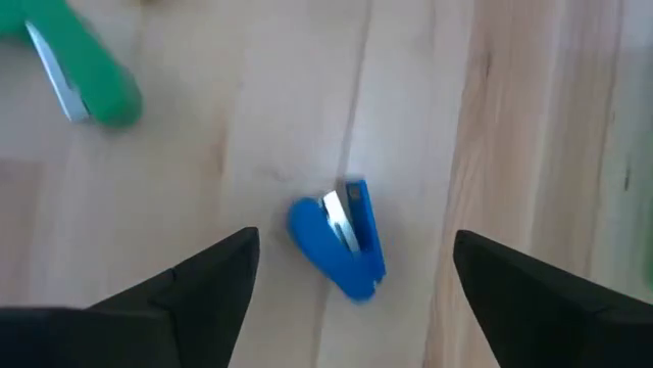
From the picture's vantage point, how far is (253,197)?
0.12 metres

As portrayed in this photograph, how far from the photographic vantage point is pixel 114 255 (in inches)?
4.18

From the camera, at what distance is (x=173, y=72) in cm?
10.9

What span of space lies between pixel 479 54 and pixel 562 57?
0.141 ft

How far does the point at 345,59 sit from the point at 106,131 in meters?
0.08

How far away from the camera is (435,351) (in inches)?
5.29

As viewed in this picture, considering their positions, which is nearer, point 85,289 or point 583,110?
point 85,289

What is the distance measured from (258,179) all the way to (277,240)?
0.02 metres

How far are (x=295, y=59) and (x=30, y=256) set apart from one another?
0.10m

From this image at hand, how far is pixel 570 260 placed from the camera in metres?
0.15

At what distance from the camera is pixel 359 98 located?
0.12 metres

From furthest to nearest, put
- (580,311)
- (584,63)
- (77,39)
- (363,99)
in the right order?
(584,63)
(363,99)
(77,39)
(580,311)

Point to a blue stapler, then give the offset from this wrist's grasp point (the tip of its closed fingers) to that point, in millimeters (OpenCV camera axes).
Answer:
(340, 245), offset (-6, 2, 5)

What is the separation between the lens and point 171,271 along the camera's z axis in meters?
0.07

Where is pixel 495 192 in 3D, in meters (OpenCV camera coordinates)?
(0.071, 0.003, 0.139)

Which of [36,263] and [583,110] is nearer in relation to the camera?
[36,263]

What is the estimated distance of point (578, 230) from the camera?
150 mm

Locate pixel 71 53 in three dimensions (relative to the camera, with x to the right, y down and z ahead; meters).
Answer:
(-0.068, -0.035, 0.088)
